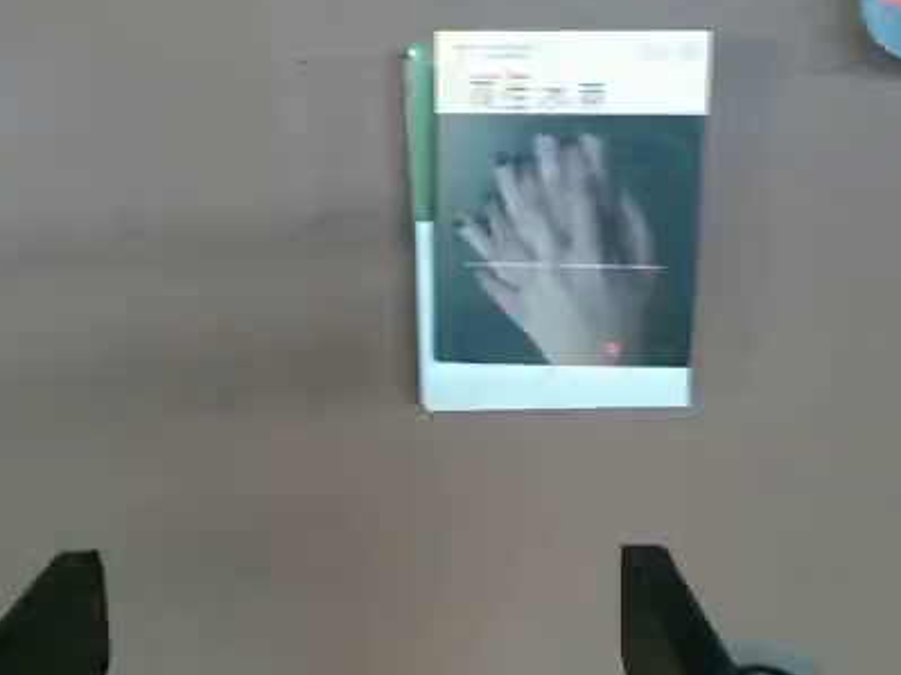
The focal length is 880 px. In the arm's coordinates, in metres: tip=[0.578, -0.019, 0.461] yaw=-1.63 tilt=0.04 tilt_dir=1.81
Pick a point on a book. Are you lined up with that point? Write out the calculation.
Book: pixel (554, 141)
Going straight down, the gripper lands at: (435, 247)
Offset right in the picture ≈ 0.074 m
Offset up in the picture ≈ 0.068 m
Picture right, in the arm's axes = (cos(yaw), sin(yaw)) = (cos(-1.63), sin(-1.63)) = (-0.059, -0.998)
Picture up, in the arm's axes = (-sin(yaw), cos(yaw)) = (0.998, -0.059)
Move = offset right × picture right + offset up × picture up = 0.074 × (-0.059, -0.998) + 0.068 × (0.998, -0.059) = (0.063, -0.078) m
Goal = tip + move = (0.578, -0.019) + (0.063, -0.078) = (0.641, -0.097) m
Length of the move = √(0.063² + (-0.078)²) = 0.100 m
Lined up (within 0.02 m)? 0.100 ≥ 0.02, so no
